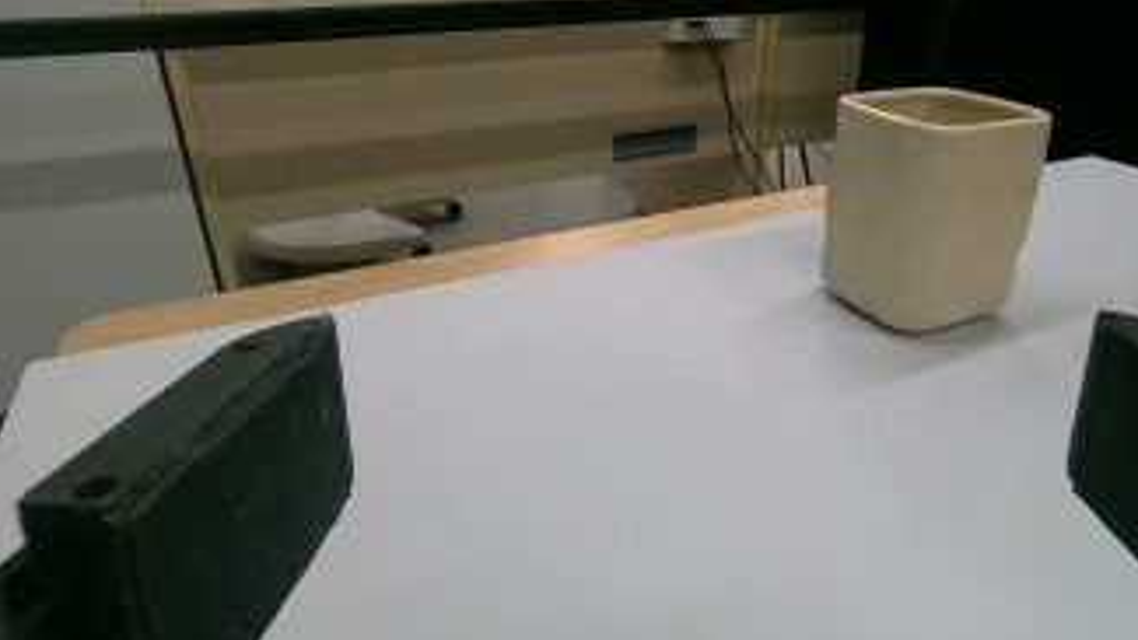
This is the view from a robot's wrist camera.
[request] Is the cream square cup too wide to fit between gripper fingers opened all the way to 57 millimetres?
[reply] Yes
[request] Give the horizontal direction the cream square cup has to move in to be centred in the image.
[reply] Left
